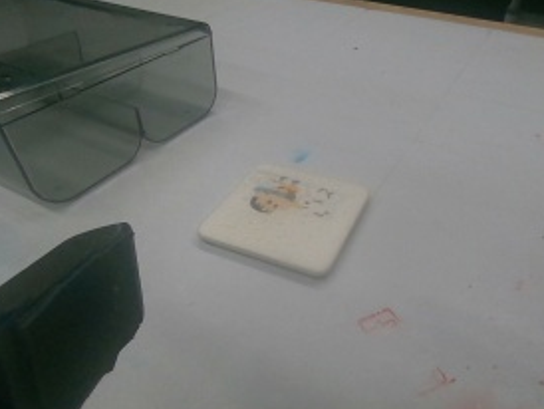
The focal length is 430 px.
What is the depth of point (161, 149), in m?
0.228
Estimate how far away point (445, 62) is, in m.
0.328
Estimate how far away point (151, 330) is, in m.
0.143
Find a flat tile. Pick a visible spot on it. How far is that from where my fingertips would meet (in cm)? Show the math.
Where the fingertips would meet: at (349, 249), depth ≈ 11.2 cm
Flat tile: at (282, 217), depth ≈ 18.5 cm
Forward = object depth − fingertip depth = 18.5 − 11.2 = 7.3 cm
Right of the fingertips ≈ -2.2 cm
Down from the fingertips ≈ -0.9 cm
Straight-line distance = √(forward² + right² + down²) = √(7.3² + (-2.2)² + (-0.9)²) = 7.7 cm
